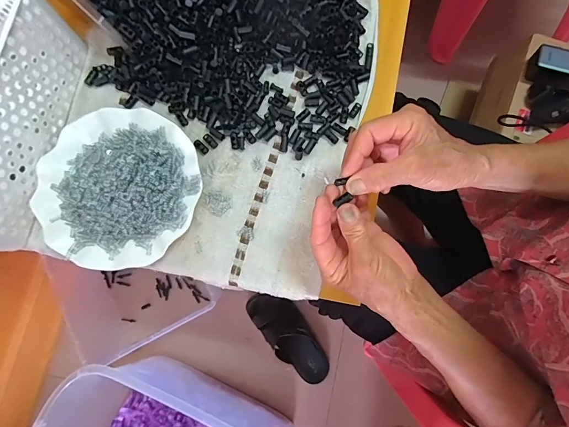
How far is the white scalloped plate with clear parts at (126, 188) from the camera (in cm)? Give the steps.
Edges: (31, 196), (201, 195)
True size ≈ 18.7 cm
Apparent size = √((201 − 31)² + (196 − 195)²) = 170 px
Focal length ≈ 350 px
Distance from the camera = focal length × true size / apparent size = 350 × 18.7 / 170 = 38.5 cm
